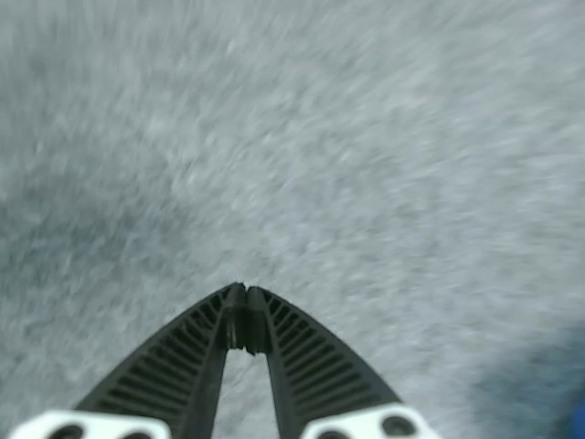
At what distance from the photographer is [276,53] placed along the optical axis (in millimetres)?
218

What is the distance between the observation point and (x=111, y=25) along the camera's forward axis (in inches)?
8.71

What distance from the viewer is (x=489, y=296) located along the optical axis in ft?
0.655

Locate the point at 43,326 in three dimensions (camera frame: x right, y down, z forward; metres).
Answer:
(-0.126, 0.053, 0.204)

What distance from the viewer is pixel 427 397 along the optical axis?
0.642ft

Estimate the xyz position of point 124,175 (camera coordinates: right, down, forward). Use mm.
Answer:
(-89, -23, 212)

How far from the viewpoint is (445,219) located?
0.671 ft

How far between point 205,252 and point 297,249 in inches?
1.82

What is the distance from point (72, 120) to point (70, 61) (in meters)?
0.032

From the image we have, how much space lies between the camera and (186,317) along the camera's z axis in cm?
10.4

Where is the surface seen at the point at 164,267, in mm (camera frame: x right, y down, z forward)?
(-67, 24, 206)

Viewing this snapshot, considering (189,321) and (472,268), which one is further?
(472,268)

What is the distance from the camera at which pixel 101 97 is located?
0.216 metres

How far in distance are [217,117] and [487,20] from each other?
0.494 feet

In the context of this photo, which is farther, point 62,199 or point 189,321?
point 62,199

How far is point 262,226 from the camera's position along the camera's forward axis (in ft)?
0.678

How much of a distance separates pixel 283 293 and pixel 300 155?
70 millimetres

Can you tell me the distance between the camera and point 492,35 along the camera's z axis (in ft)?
0.709

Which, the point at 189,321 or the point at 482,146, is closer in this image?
the point at 189,321

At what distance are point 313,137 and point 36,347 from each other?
173 millimetres

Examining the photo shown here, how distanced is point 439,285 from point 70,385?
0.185 metres
